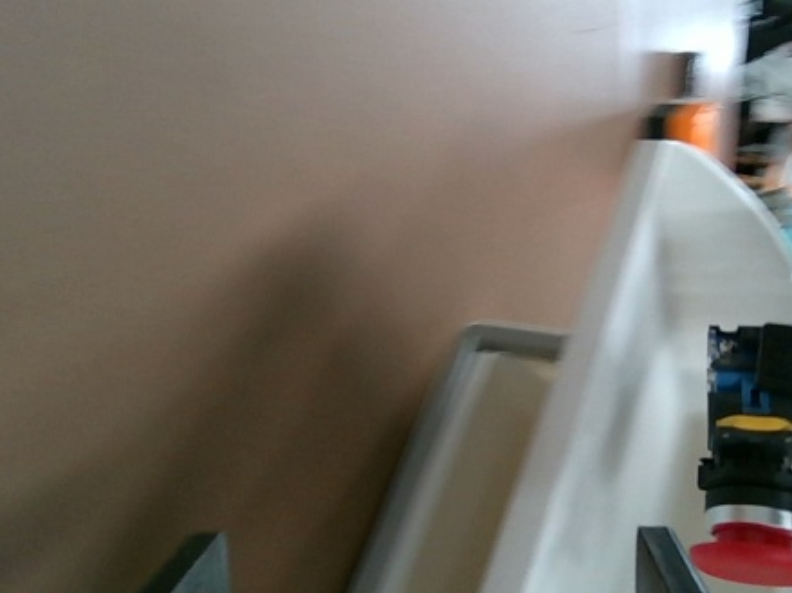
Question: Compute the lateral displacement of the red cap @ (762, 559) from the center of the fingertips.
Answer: Right by 118 mm

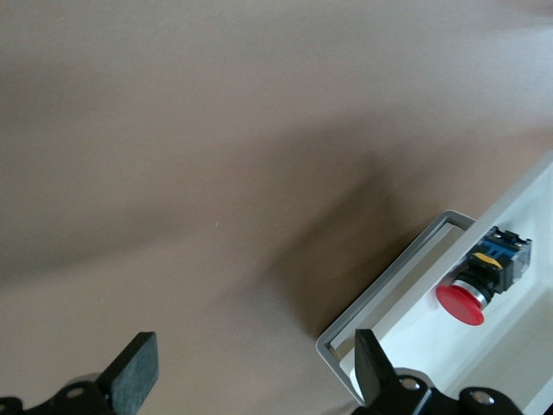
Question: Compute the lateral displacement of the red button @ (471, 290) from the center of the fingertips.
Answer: Right by 194 mm

